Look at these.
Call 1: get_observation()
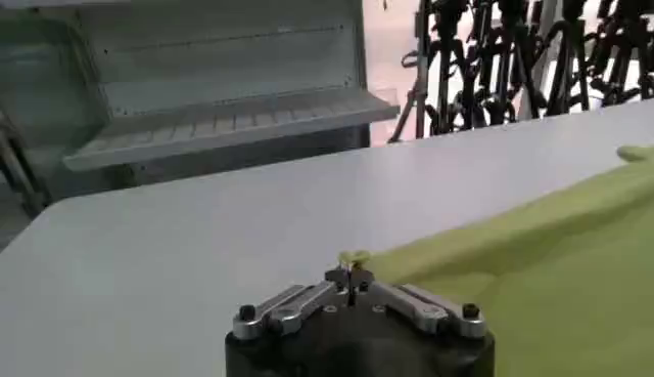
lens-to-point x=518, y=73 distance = 132.7 cm
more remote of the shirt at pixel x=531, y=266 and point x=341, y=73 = point x=341, y=73
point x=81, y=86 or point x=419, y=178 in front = point x=419, y=178
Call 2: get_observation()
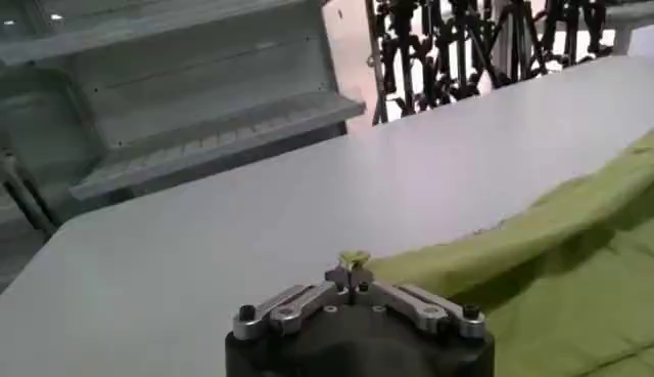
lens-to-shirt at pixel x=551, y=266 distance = 25.2 cm
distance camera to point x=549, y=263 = 25.4 cm
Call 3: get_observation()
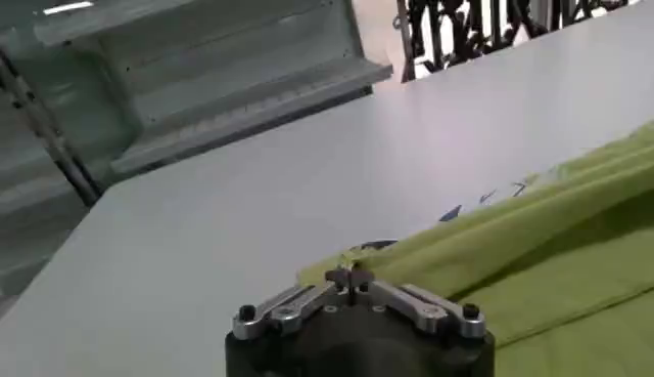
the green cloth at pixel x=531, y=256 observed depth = 21.9 cm
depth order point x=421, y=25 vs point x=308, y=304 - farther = point x=421, y=25
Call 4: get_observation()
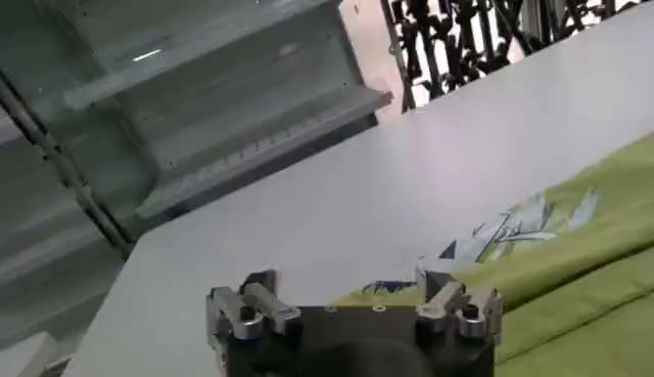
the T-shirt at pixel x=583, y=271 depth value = 24.2 cm
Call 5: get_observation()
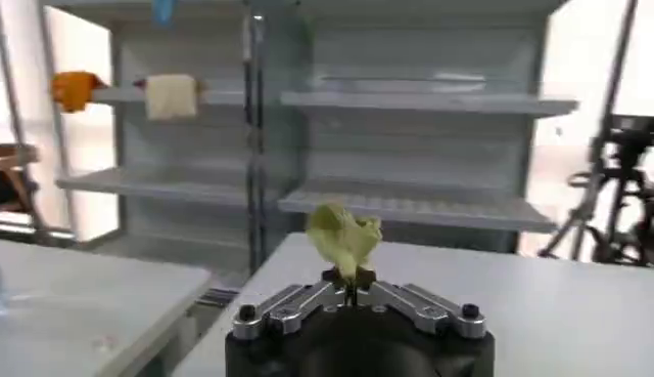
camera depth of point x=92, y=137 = 202.2 cm
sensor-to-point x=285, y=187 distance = 129.6 cm
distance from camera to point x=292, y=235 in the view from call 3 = 32.0 cm
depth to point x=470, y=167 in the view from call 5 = 138.6 cm
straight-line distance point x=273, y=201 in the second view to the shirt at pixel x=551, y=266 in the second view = 32.6 cm
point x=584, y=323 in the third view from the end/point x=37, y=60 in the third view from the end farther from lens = point x=37, y=60 in the third view from the end
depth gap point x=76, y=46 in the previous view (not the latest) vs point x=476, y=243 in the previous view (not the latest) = 87.0 cm
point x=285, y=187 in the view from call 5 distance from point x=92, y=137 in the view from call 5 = 149.1 cm
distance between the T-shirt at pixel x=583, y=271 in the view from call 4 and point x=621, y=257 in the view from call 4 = 3.2 cm
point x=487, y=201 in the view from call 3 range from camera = 27.0 cm
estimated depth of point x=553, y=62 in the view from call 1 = 136.4 cm
